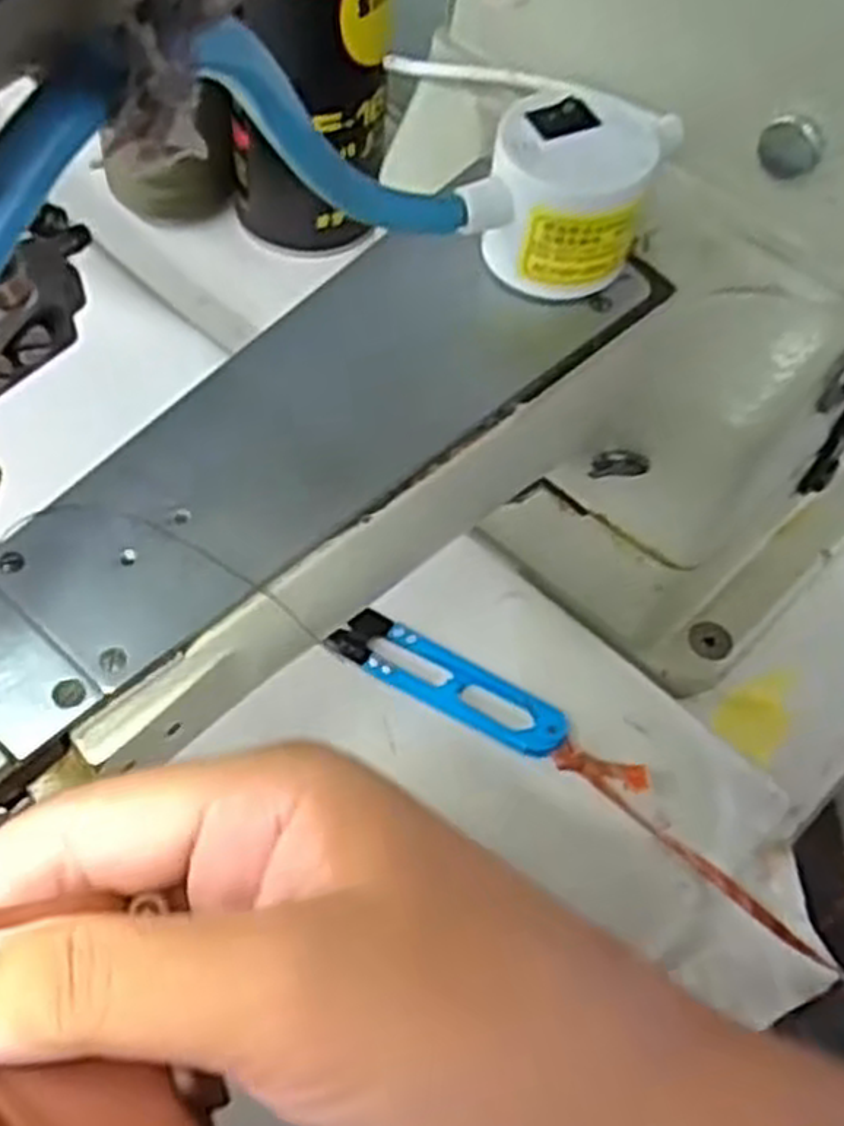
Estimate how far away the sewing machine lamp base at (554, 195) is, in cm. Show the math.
Edge pixels: (604, 93), (516, 293)
Actual size ≈ 5.1 cm
Apparent size = √((604 − 516)² + (293 − 93)²) = 219 px
Focal length ≈ 1090 px
Distance = focal length × actual size / apparent size = 1090 × 5.1 / 219 = 25.4 cm
